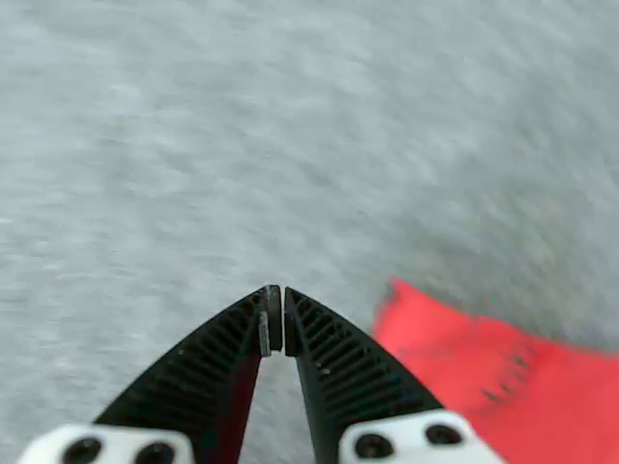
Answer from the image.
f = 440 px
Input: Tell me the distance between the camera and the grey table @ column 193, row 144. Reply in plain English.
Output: 0.222 m.
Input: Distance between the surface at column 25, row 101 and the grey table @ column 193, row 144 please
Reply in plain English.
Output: I get 0.082 m.
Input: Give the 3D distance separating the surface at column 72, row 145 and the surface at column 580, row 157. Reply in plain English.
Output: 0.256 m
